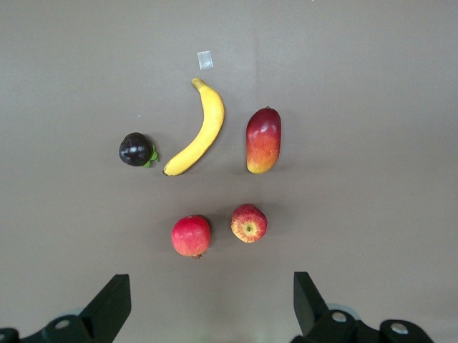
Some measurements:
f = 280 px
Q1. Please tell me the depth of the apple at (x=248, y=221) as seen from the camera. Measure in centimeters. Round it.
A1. 52 centimeters

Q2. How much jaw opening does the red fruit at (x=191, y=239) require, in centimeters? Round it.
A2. 7 centimeters

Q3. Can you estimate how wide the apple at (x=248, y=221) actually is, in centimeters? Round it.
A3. 7 centimeters

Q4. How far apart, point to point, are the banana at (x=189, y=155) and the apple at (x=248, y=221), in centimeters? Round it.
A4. 16 centimeters

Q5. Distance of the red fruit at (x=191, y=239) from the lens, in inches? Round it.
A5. 21 inches

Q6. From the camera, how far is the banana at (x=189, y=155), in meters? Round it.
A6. 0.51 meters

